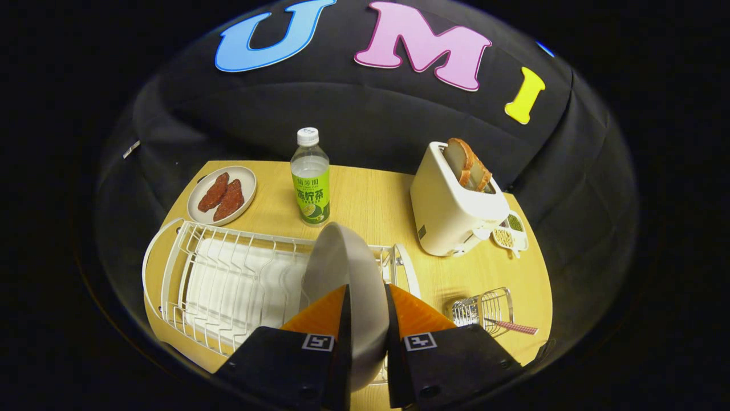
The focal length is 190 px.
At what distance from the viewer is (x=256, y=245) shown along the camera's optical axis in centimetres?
29.1

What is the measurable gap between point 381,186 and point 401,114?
0.761 feet

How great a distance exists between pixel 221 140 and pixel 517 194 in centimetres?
130.7

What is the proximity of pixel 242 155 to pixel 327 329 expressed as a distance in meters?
0.615

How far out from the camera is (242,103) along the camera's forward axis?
31.7 centimetres

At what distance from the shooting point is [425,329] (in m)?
0.074

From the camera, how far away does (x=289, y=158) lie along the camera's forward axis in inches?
19.92

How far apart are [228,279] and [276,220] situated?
6.58 inches

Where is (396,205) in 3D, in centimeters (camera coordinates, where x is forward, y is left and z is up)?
(41.7, -6.0, 1.8)

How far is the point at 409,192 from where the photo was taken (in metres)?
0.451

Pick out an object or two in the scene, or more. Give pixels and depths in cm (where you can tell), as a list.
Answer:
- small wire basket [482, 311]
- red checked handle [513, 326]
- small divided dish [510, 231]: 38.3 cm
- white toaster [453, 208]: 25.3 cm
- wooden table [376, 200]: 42.0 cm
- grey plate [342, 268]

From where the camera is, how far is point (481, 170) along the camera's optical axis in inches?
9.68

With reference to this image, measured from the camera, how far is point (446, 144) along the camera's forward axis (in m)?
0.351

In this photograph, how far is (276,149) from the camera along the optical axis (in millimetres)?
473

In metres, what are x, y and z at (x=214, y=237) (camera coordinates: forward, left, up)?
(0.275, 0.310, -0.057)

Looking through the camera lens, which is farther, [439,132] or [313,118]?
[439,132]

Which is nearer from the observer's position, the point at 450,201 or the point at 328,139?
the point at 450,201
